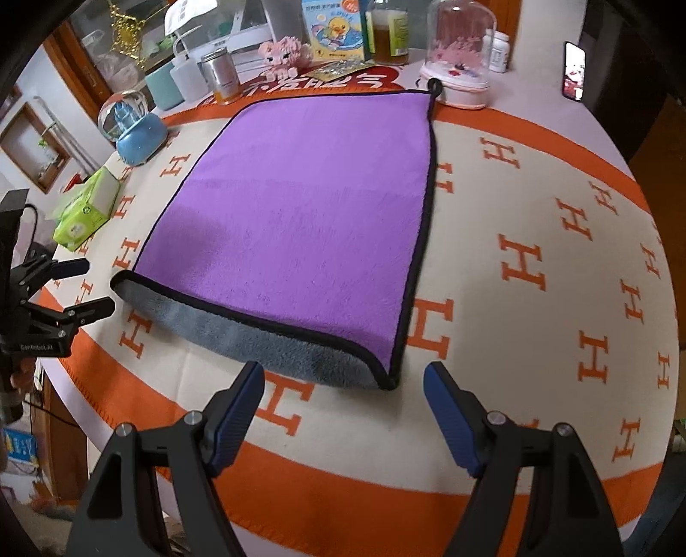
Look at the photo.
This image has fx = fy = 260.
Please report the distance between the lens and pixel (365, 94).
The camera sees pixel (365, 94) at a depth of 27.8cm.
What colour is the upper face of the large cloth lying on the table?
The upper face of the cloth is purple.
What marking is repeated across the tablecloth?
The tablecloth has a repeated letter H on it.
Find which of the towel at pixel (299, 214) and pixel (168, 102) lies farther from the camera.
Of the towel at pixel (299, 214) and pixel (168, 102), the more remote from the camera is pixel (168, 102).
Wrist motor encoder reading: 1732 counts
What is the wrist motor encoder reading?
1732 counts
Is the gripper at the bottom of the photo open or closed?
The gripper is open, with a wide gap between its two fingers.
